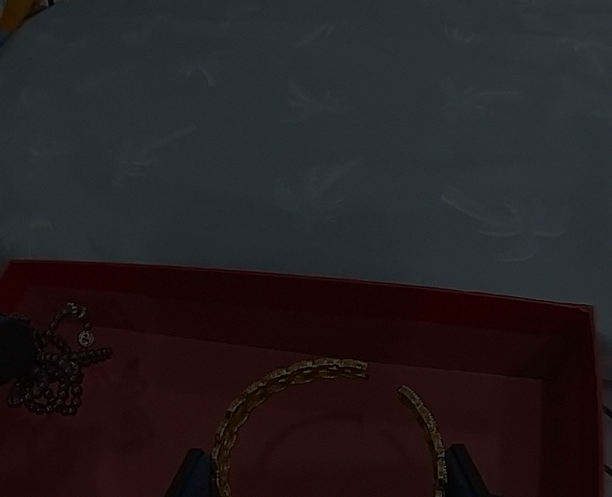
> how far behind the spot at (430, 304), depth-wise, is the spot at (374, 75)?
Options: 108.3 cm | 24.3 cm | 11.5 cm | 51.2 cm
11.5 cm
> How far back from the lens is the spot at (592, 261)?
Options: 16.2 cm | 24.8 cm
16.2 cm
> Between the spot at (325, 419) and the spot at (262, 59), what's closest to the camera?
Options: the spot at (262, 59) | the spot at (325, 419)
the spot at (325, 419)
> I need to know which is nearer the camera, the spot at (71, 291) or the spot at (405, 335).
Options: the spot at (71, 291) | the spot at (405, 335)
the spot at (405, 335)
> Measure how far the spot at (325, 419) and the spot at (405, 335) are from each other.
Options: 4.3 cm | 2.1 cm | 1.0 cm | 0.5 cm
4.3 cm
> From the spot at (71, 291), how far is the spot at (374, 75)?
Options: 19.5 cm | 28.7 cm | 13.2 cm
19.5 cm
